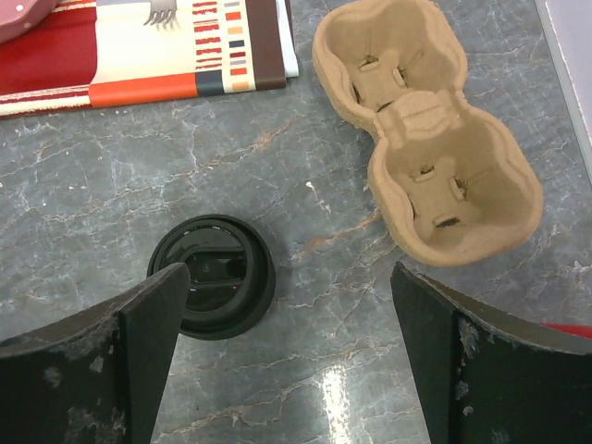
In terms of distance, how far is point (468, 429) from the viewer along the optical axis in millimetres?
87

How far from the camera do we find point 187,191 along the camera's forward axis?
303 mm

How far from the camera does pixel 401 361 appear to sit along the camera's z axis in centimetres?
26.9

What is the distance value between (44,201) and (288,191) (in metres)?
0.206

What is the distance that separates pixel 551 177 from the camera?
30.1 cm

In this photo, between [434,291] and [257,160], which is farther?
[257,160]

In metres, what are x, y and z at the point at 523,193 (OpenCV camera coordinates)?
(0.155, -0.020, 0.243)

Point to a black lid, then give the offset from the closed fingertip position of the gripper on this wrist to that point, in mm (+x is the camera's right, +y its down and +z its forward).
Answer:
(222, 277), offset (-47, 17, 96)

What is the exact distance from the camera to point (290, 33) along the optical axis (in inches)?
13.26

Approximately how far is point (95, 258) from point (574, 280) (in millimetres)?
382

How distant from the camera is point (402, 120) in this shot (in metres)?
0.252

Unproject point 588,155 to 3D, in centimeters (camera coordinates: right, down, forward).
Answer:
(25.2, -5.7, 30.6)

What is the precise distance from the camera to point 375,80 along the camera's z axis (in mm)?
308

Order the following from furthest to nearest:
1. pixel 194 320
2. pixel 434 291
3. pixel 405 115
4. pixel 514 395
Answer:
pixel 405 115 → pixel 194 320 → pixel 434 291 → pixel 514 395

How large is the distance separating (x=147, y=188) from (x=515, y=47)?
0.356 meters

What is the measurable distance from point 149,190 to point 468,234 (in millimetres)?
249

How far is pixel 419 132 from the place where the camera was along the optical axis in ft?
0.829

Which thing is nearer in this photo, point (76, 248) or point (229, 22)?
point (76, 248)

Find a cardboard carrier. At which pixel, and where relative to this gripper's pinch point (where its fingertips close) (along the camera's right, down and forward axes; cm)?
(425, 139), offset (9.5, -8.0, 10.6)
